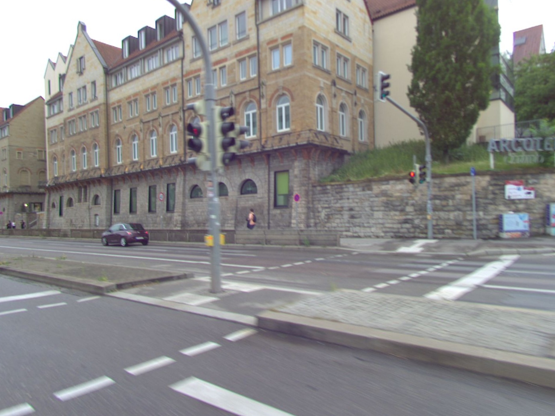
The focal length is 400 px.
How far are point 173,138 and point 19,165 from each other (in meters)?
39.7

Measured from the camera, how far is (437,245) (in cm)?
1695

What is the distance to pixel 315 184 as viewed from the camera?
23.8m

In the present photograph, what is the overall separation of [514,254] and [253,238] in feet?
38.9

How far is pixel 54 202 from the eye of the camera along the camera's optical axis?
4627 centimetres

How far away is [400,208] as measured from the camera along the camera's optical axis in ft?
67.7

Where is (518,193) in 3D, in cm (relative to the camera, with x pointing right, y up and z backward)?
(1082, 64, -1855)

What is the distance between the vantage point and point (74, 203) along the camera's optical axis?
41.8 metres

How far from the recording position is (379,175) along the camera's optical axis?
21.8 m

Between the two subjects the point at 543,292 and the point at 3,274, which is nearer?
the point at 543,292

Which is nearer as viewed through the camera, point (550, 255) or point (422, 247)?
point (550, 255)

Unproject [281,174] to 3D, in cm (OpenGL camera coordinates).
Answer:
(19, 208, -2538)

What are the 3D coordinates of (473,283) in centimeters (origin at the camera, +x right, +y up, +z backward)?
(415, -156, -868)

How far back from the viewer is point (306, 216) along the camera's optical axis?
23.7 meters

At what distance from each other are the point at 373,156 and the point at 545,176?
917 centimetres

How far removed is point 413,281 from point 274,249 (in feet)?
35.6

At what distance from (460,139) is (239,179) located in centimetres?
1371

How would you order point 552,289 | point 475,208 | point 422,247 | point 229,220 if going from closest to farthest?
point 552,289, point 422,247, point 475,208, point 229,220

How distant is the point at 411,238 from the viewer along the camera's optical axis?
1992 cm

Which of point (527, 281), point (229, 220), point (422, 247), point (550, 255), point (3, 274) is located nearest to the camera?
point (527, 281)

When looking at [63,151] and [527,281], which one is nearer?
[527,281]

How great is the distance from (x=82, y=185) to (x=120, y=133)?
803 cm

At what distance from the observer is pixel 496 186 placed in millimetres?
18510
